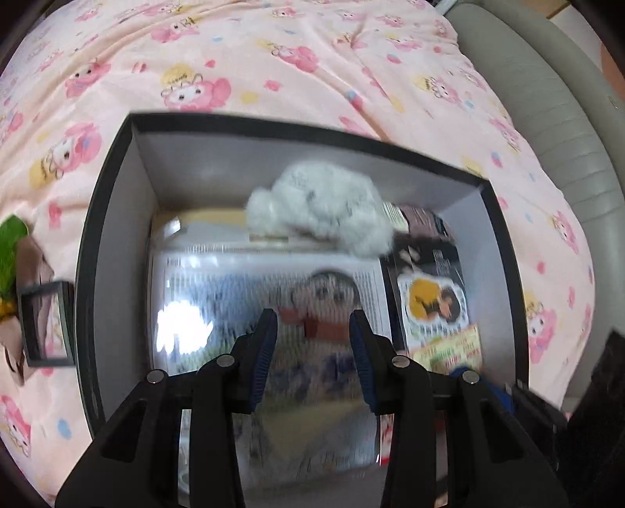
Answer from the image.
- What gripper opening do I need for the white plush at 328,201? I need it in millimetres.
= 48
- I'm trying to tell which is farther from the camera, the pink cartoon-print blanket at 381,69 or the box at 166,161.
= pink cartoon-print blanket
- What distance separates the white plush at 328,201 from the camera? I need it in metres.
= 0.144
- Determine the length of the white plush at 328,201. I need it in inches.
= 3.8
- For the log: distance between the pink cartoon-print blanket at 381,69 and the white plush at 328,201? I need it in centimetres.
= 32.2
